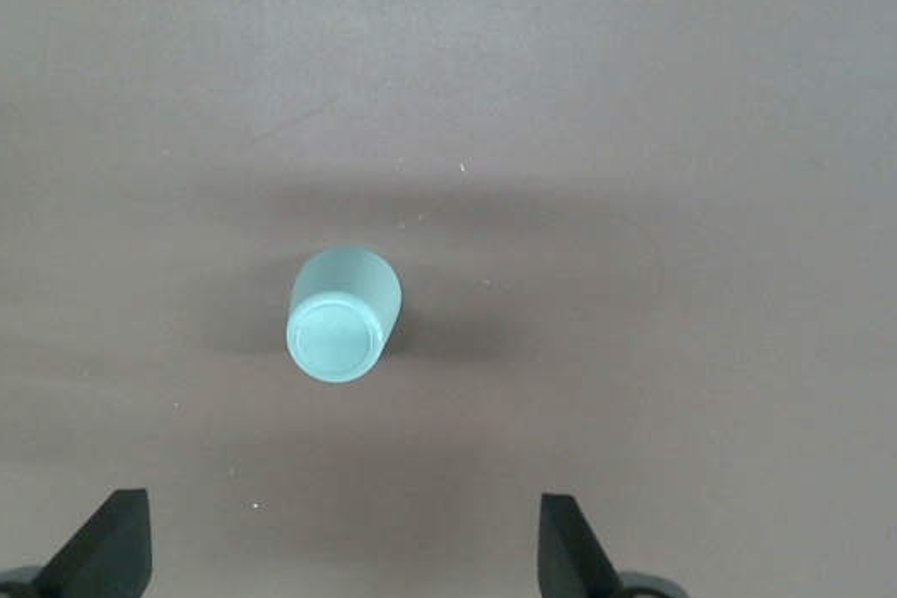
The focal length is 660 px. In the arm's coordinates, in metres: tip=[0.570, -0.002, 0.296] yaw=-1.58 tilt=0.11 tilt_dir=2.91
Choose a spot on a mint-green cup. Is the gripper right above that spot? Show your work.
Mint-green cup: at (347, 293)
Spot straight below the gripper: (385, 262)
Error right in the picture: about -0.020 m
Error up in the picture: about -0.004 m
Picture right, in the arm's axes = (cos(yaw), sin(yaw)) = (cos(-1.58), sin(-1.58)) = (-0.009, -1.000)
Picture up, in the arm's axes = (-sin(yaw), cos(yaw)) = (1.000, -0.009)
Move = error right * picture right + error up * picture up = -0.020 * (-0.009, -1.000) + (-0.004) * (1.000, -0.009) = (-0.004, 0.020) m
New position = tip + move = (0.570, -0.002) + (-0.004, 0.020) = (0.566, 0.018) m
Distance to move = sqrt((-0.004)^2 + 0.020^2) = 0.02040 m
Lined up (within 0.02 m)? 0.02040 >= 0.02, so no
